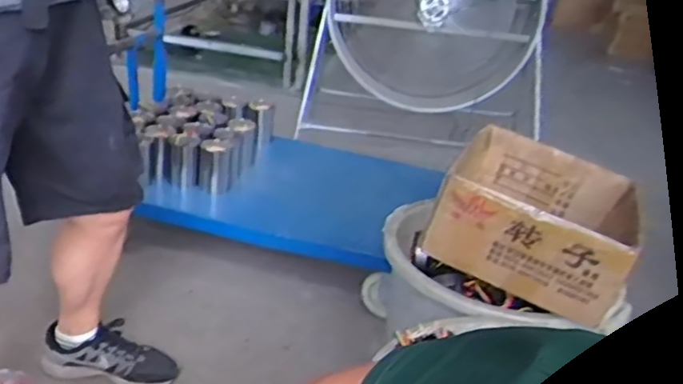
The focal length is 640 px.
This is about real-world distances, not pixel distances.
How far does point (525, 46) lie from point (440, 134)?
0.551 metres

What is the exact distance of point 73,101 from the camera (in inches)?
37.58

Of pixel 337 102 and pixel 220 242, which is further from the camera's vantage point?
pixel 337 102

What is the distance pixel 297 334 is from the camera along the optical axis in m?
1.643

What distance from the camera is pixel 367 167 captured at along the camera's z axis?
74.08 inches

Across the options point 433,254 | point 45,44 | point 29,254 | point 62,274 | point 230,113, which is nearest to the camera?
point 45,44

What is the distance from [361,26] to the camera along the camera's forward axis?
7.961ft

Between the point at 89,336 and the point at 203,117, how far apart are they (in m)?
0.782

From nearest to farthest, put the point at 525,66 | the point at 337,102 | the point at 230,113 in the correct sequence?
the point at 230,113 → the point at 525,66 → the point at 337,102

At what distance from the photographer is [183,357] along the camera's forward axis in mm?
1370

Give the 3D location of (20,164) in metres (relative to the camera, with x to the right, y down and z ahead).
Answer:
(-0.491, -0.042, 0.976)

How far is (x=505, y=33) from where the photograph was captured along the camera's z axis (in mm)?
2346

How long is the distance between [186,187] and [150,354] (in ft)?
1.716

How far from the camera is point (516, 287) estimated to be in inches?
36.51

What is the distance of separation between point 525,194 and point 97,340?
0.894m

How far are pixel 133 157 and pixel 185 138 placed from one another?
0.684 meters

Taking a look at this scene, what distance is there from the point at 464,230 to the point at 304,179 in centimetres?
98.4

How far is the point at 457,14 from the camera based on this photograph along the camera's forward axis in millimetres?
2323

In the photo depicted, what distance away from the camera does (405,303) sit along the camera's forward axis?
3.378ft

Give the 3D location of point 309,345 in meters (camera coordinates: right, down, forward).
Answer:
(-0.083, 0.391, 1.628)

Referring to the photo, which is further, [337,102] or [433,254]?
[337,102]

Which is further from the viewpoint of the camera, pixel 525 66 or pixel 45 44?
pixel 525 66

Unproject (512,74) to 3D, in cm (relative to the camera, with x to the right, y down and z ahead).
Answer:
(67.8, -46.5, 253.4)
